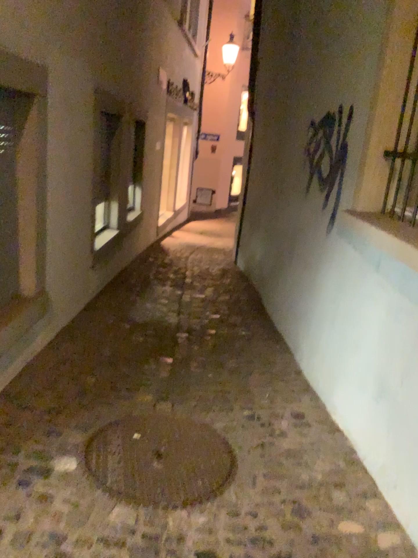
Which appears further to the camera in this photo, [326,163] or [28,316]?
[326,163]

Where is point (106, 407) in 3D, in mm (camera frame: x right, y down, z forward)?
(-552, 731, 2520)

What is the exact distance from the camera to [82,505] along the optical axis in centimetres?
177

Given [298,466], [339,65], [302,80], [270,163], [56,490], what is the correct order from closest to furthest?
[56,490] → [298,466] → [339,65] → [302,80] → [270,163]

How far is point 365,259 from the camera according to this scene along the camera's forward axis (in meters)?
2.36

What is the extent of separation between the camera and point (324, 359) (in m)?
2.79

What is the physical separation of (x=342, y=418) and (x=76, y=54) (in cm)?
279

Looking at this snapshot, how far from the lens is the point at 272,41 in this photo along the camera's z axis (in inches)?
194

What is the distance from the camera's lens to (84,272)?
398 cm

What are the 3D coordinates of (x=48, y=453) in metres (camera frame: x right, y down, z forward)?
(-0.71, 0.80, 2.06)

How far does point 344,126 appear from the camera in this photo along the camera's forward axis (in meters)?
2.80

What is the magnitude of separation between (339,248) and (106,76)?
255cm

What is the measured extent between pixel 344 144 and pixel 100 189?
2520 mm

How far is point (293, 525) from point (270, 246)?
3.15 metres

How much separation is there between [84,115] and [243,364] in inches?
84.7

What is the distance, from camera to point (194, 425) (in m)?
2.46

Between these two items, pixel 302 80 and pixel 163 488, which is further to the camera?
pixel 302 80

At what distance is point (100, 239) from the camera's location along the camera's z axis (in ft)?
14.8

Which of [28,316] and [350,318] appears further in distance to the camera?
[28,316]

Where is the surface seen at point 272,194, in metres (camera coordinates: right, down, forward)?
(0.65, -0.81, 4.75)

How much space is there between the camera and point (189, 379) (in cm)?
297

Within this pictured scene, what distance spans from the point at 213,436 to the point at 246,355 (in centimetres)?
111

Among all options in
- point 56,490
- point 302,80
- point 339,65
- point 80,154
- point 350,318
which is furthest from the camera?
point 302,80
